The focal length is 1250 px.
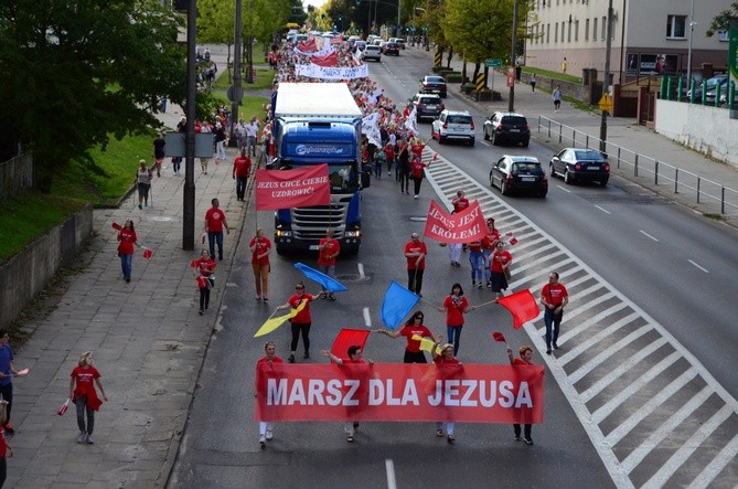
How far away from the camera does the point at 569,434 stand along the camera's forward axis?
18.6 meters

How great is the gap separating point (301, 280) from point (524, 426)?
12.5 meters

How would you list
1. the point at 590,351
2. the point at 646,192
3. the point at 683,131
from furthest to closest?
the point at 683,131
the point at 646,192
the point at 590,351

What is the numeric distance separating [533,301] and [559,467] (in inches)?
193

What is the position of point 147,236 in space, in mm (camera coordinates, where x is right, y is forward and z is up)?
(-6135, 34719, 214)

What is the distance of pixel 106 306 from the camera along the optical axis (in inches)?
1045

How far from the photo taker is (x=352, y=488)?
1611cm

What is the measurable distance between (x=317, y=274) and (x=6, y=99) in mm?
13781

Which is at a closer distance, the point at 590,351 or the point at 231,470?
the point at 231,470

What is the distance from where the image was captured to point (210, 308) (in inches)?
1056

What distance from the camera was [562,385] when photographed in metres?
21.3

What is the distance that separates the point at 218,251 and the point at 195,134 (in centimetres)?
369

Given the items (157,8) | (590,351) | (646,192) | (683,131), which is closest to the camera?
(590,351)

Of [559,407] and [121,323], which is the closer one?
[559,407]

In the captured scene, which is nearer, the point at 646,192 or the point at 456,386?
the point at 456,386

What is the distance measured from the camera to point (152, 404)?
19.7 m

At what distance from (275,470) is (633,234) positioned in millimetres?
23146

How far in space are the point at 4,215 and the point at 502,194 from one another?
72.3ft

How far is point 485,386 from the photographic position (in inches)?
714

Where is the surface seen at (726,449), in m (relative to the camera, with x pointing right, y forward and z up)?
(5.12, 17.98, -2.94)

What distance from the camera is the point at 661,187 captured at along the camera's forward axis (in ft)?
160

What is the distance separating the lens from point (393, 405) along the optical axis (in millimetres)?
18156

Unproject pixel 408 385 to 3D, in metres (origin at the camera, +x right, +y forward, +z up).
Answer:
(0.57, 18.16, -2.04)
